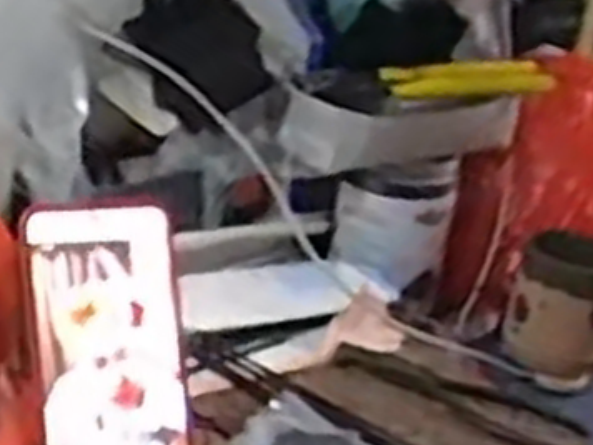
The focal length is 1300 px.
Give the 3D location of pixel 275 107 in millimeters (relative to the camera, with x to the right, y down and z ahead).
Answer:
(-16, -85, 969)

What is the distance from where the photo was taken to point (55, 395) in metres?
0.625

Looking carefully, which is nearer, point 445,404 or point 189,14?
point 445,404

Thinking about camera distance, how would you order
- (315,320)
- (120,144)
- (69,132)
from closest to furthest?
(69,132) < (315,320) < (120,144)

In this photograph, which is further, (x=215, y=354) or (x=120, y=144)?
(x=120, y=144)

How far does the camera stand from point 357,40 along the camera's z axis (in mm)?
1118

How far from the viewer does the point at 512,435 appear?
0.849m

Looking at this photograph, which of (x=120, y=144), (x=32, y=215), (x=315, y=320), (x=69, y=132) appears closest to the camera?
(x=32, y=215)

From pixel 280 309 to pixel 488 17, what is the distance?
0.363 metres

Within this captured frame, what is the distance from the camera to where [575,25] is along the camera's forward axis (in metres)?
1.246

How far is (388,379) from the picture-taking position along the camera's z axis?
35.45 inches

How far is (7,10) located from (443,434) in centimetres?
45.2

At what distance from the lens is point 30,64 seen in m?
0.824

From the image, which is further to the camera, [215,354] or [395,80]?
[395,80]

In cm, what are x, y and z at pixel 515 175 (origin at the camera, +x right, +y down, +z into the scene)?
(18.1, -3.8, 108.8)

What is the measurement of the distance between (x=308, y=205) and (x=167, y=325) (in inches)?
13.80

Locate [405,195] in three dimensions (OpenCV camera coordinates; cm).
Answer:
(8.4, -2.0, 101.0)

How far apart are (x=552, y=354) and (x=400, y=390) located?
173 millimetres

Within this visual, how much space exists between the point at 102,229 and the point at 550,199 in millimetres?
508

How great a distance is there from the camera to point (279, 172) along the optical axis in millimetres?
963

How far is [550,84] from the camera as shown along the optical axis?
1.048m

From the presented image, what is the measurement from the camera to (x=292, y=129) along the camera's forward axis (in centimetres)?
97.0

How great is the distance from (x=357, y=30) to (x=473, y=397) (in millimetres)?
362
